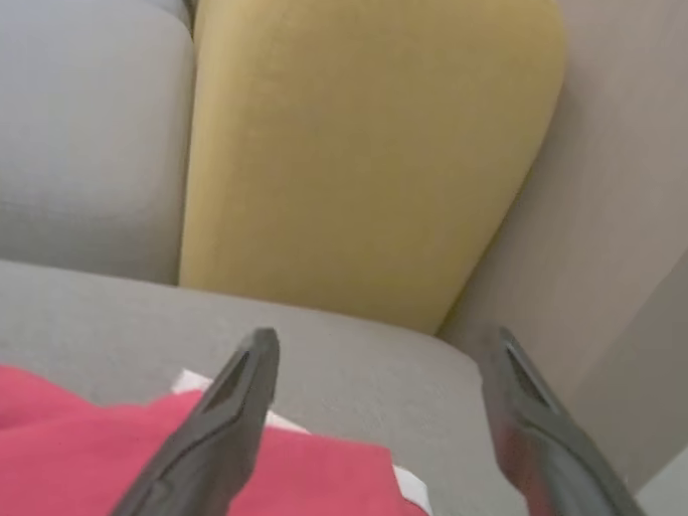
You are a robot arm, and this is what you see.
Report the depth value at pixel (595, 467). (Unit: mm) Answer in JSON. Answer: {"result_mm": 68}
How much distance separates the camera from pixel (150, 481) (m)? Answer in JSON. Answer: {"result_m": 0.070}
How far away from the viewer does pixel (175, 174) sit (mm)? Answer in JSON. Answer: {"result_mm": 635}
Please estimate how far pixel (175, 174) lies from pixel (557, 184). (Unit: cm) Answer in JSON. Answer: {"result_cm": 44.6}
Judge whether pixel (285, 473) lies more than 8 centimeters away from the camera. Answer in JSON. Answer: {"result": true}
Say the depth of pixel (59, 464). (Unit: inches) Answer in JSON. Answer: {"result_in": 6.0}
